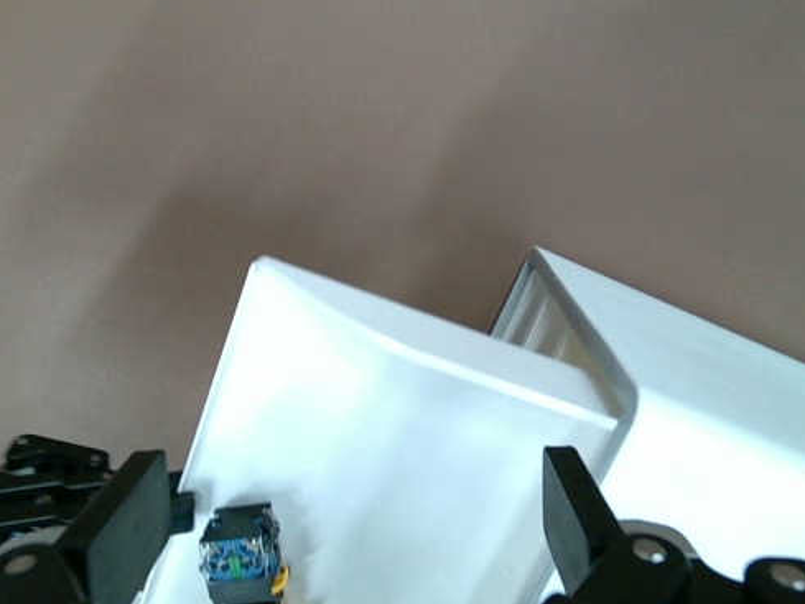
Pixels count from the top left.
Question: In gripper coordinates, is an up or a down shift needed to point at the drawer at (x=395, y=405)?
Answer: down

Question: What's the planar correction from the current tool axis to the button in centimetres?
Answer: left: 6.7 cm and down: 12.7 cm

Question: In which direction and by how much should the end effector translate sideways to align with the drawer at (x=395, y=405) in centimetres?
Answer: right: 1.1 cm

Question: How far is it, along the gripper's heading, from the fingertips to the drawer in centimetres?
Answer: 15.1 cm

